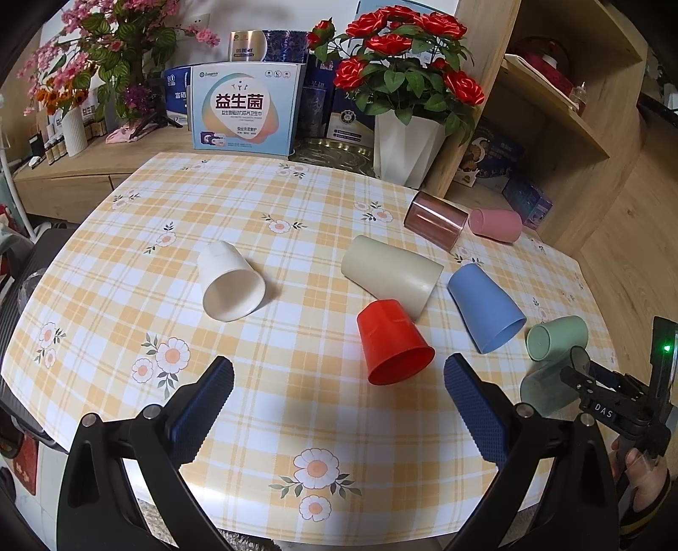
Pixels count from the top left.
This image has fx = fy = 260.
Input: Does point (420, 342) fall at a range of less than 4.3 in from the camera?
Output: No.
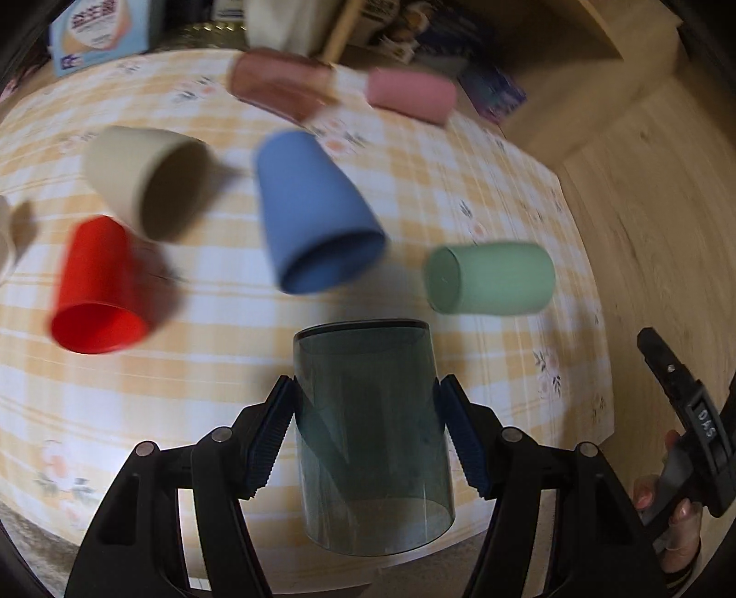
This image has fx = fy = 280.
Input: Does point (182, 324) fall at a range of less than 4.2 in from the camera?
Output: No.
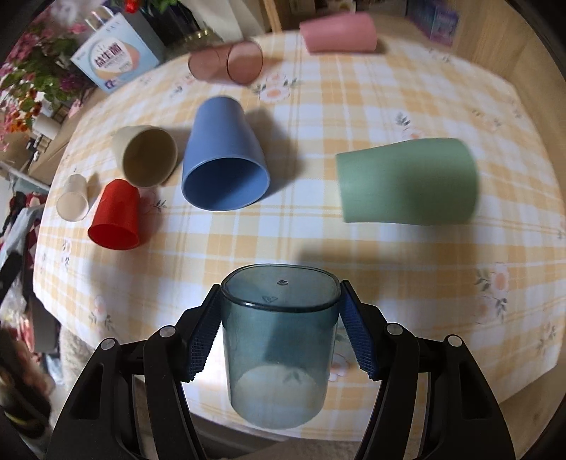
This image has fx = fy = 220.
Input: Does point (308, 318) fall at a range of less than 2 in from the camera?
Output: No.
